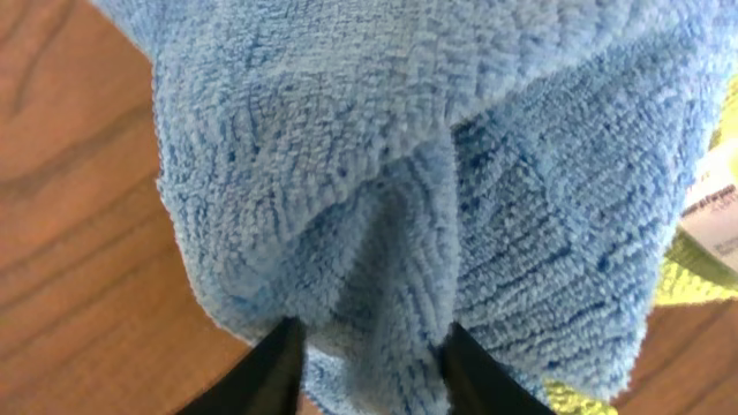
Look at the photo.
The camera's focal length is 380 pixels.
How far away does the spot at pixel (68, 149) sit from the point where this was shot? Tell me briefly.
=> Approximately 0.151 m.
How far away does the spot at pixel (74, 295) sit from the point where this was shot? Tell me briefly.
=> Approximately 0.146 m.
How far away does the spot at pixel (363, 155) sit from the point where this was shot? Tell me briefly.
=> Approximately 0.074 m.
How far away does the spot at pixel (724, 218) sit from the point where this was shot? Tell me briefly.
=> Approximately 0.110 m.
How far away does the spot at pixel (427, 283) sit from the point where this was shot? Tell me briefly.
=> Approximately 0.080 m.
